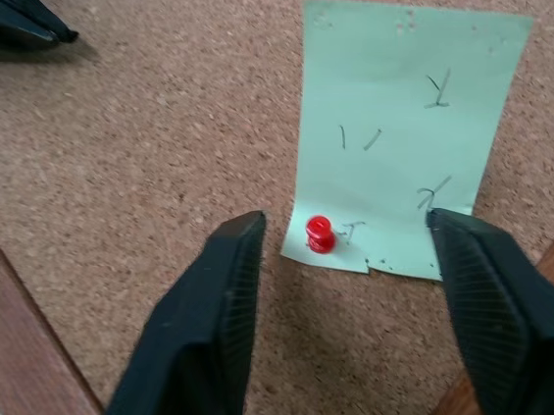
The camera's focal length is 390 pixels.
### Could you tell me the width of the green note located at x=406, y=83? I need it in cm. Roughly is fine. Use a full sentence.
The green note located at x=406, y=83 has a width of 5 cm.

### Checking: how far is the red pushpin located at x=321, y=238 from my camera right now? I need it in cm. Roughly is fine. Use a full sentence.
The red pushpin located at x=321, y=238 sits 10 cm from the camera.

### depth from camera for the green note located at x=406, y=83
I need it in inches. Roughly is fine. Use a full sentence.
From where the picture was taken, the green note located at x=406, y=83 is about 4 in away.

